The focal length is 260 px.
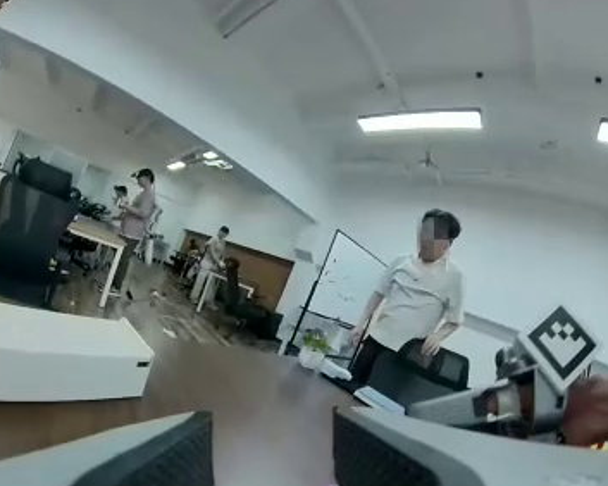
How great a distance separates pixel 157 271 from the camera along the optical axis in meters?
5.161

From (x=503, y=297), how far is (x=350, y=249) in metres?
1.821

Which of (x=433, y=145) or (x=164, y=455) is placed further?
(x=433, y=145)

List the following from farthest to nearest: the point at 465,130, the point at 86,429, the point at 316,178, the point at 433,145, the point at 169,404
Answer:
the point at 316,178 > the point at 433,145 > the point at 465,130 > the point at 169,404 > the point at 86,429

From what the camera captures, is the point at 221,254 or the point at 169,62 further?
the point at 221,254

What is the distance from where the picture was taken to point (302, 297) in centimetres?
412.5

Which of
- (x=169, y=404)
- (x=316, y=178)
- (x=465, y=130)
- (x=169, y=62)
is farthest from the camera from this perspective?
(x=316, y=178)

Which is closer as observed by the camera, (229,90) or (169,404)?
(169,404)

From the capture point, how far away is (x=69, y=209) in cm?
124.1

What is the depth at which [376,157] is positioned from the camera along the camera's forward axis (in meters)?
3.828

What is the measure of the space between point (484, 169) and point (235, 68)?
3182mm

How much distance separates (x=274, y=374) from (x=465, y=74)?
3021mm

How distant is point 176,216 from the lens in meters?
5.479

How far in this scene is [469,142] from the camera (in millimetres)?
2842

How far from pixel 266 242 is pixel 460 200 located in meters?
3.441

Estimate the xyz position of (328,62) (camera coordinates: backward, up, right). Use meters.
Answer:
(-2.780, 2.066, 0.312)

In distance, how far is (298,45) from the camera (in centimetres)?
266.7

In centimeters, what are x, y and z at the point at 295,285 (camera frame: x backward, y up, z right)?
(-431.8, -70.2, -13.7)

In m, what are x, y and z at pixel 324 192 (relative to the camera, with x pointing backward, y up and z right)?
(-4.271, 0.826, 0.338)

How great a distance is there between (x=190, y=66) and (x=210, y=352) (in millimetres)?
3032

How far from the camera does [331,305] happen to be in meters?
2.767

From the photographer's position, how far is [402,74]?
257.1 centimetres

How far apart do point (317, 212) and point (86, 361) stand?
405.6 centimetres
